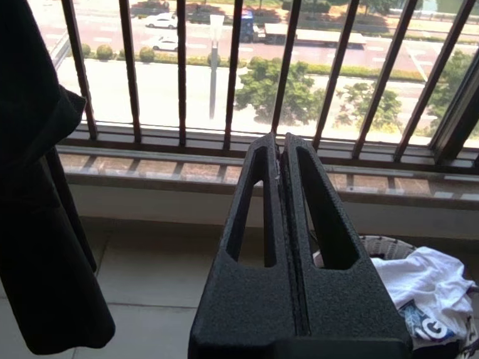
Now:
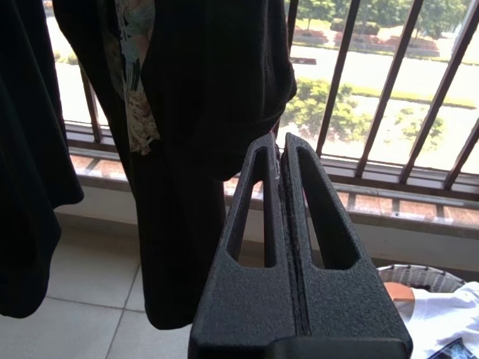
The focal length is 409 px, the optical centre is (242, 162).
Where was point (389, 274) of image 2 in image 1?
hidden
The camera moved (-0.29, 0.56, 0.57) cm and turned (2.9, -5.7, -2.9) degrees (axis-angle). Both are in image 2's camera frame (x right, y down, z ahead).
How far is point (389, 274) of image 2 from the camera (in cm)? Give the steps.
Match in image 1: hidden, so can't triangulate
Depth by eye ~ 94.0 cm
